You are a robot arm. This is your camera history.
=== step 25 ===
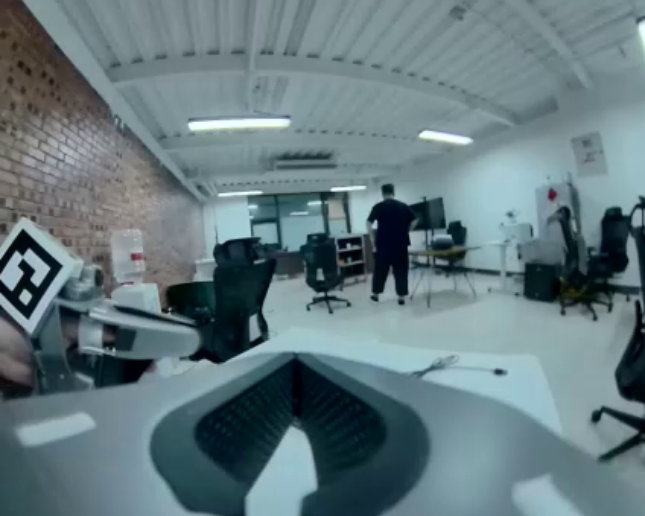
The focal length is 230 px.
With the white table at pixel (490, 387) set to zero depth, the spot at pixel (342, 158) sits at 4.26 metres.
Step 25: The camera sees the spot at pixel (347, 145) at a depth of 3.83 metres.
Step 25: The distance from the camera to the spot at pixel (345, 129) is 3.63 metres.
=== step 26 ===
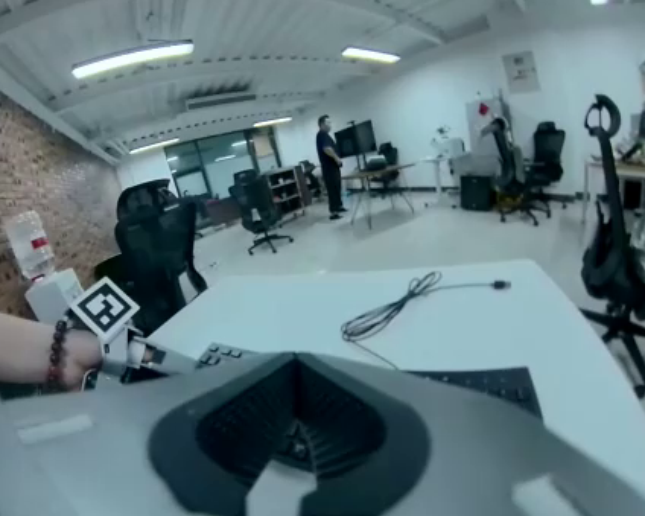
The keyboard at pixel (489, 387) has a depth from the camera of 0.20 metres.
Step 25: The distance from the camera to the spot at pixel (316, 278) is 3.13 metres.
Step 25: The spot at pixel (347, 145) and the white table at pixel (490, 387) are 4.11 metres apart.
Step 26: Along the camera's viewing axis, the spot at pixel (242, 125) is 4.44 metres out.
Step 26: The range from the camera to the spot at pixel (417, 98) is 3.53 metres.
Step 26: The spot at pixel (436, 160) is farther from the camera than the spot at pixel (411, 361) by 2.65 metres.
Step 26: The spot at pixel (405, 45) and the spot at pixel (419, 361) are 4.91 metres apart.
